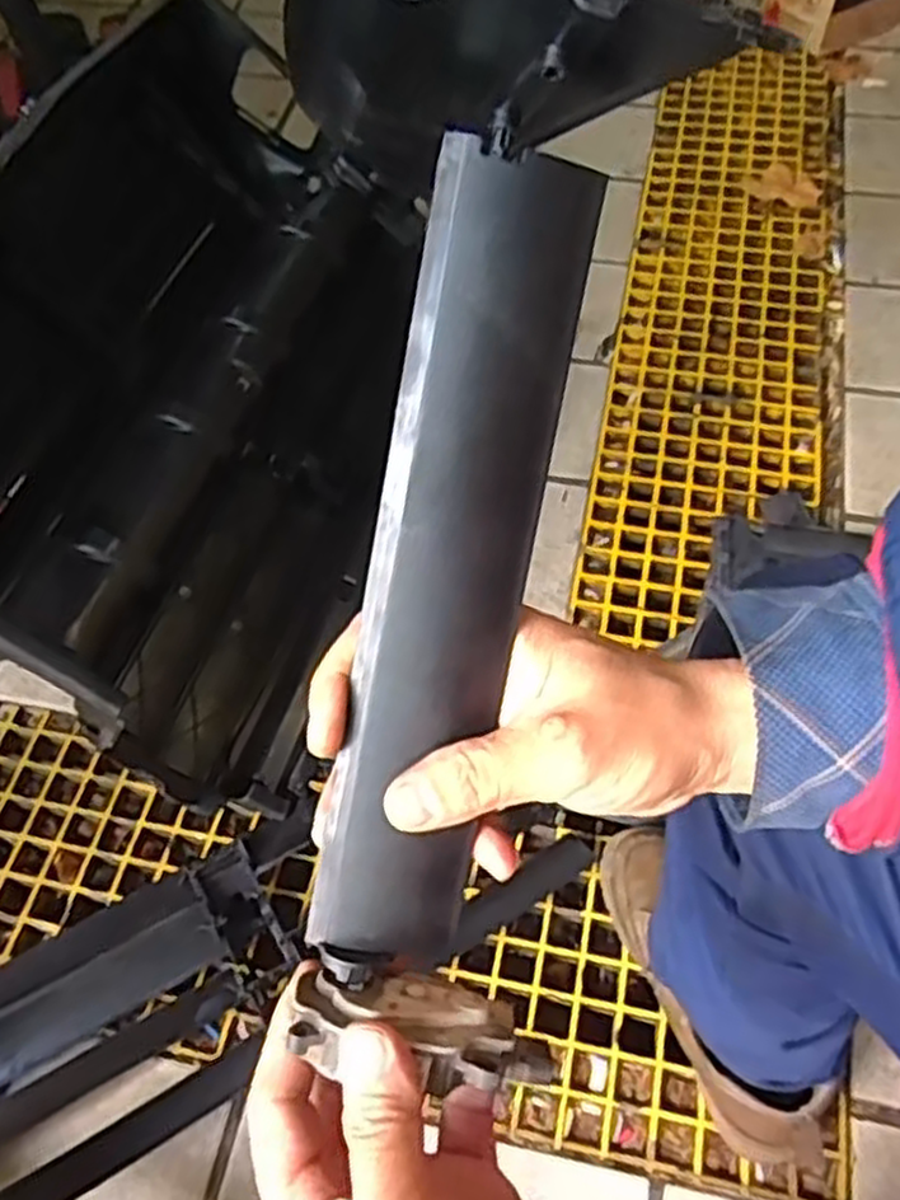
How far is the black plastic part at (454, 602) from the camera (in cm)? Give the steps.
Edge pixels: (526, 158), (377, 964)
True size: about 28.3 cm
Size in the image = sqrt((526 - 377)^2 + (964 - 158)^2) = 820 px
Focal length: about 930 px
Depth = focal length * true size / size in the image = 930 * 28.3 / 820 = 32.1 cm
